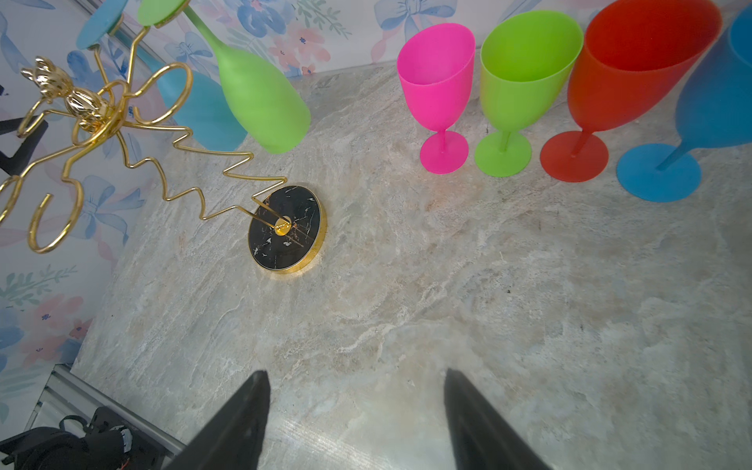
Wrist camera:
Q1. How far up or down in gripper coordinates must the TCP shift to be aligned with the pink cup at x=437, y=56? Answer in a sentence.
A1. Move 0.125 m up.

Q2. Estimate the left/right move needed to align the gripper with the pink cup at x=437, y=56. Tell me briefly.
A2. Close to 0.103 m to the right.

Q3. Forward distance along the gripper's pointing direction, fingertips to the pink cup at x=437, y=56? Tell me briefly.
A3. 0.313 m forward.

